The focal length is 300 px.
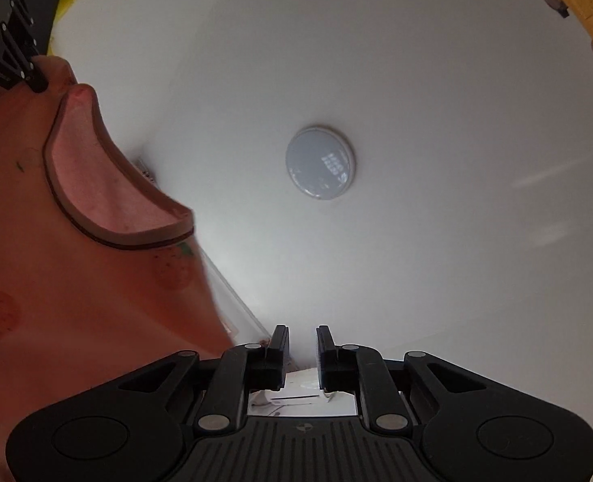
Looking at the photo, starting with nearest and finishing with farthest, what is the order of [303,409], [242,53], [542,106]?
[542,106]
[242,53]
[303,409]

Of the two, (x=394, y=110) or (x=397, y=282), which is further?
(x=397, y=282)

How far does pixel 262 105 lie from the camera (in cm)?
195.4

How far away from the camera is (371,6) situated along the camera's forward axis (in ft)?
4.129

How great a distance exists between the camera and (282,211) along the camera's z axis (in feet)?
7.497

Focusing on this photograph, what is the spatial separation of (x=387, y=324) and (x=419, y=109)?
1556 mm

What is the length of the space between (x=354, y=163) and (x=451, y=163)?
23.12 inches

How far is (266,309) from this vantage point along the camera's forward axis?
116.91 inches

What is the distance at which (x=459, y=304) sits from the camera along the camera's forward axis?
1.781 meters

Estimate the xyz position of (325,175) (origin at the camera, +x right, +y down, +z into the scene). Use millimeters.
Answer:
(185, -420, 1924)

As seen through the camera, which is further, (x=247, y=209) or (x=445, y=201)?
(x=247, y=209)

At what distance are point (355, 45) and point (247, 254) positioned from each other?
1.956 metres

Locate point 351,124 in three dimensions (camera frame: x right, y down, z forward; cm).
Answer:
(32.3, -69.2, 169.2)

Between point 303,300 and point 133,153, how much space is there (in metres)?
2.391

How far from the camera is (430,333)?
200.9 cm

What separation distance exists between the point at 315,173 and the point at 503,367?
195.9 cm

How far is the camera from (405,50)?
1305mm

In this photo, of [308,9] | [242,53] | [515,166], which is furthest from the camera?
[242,53]

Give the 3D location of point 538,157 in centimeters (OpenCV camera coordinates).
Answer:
(123.2, -45.7, 115.3)

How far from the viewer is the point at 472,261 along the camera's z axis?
1.621 meters

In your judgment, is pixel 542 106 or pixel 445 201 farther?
pixel 445 201

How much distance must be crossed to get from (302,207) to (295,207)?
0.062 m

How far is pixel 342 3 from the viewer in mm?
1327
